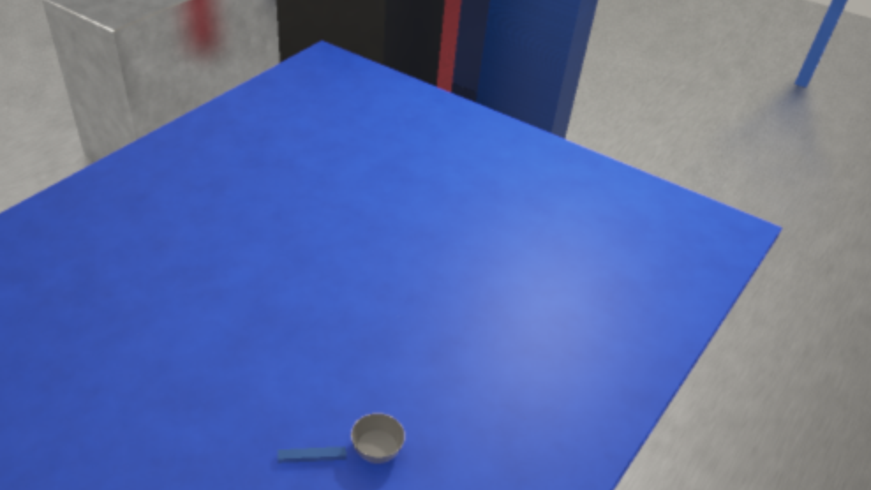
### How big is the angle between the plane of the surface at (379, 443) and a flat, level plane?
around 0°

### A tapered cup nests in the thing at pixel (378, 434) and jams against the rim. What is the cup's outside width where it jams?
around 6.8 cm

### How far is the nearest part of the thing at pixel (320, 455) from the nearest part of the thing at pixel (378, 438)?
around 1.1 cm

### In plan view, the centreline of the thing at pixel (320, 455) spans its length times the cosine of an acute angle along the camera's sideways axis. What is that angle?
around 8°

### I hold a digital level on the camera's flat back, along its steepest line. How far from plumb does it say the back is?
around 40°

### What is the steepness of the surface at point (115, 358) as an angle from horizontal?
around 0°

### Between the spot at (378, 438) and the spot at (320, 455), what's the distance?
around 8.4 cm

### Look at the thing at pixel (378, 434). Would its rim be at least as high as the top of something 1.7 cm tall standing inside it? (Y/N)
Y

